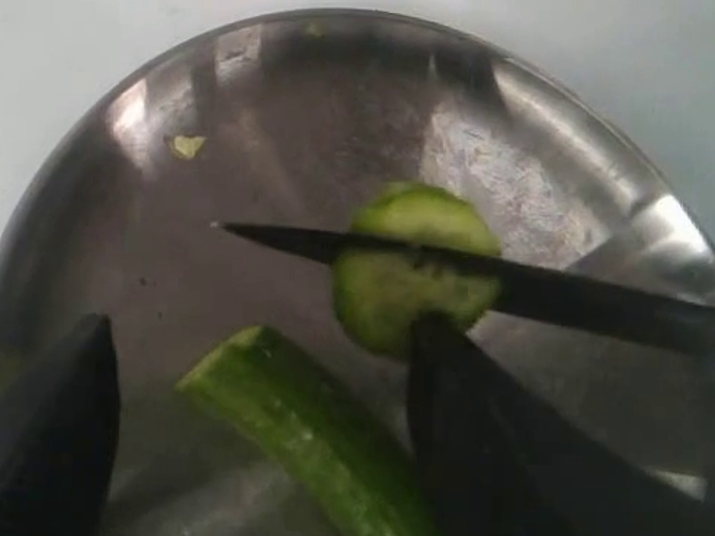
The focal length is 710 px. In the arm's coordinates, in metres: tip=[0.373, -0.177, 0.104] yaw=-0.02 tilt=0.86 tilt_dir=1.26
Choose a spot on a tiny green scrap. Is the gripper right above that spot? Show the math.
Tiny green scrap: at (188, 145)
Spot straight below the gripper: (165, 425)
Offset right in the image ~ 0.001 m
Offset up in the image ~ 0.082 m
Image right, in the arm's axes = (cos(yaw), sin(yaw)) = (cos(-0.02), sin(-0.02)) = (1.000, -0.020)
Image up, in the arm's axes = (-sin(yaw), cos(yaw)) = (0.020, 1.000)
Move = offset right * image right + offset up * image up = 0.001 * (1.000, -0.020) + 0.082 * (0.020, 1.000) = (0.003, 0.082) m
Goal = tip + move = (0.373, -0.177) + (0.003, 0.082) = (0.376, -0.095) m
Length of the move = sqrt(0.003**2 + 0.082**2) = 0.082 m
Lined up (within 0.02 m)? 0.082 >= 0.02, so no
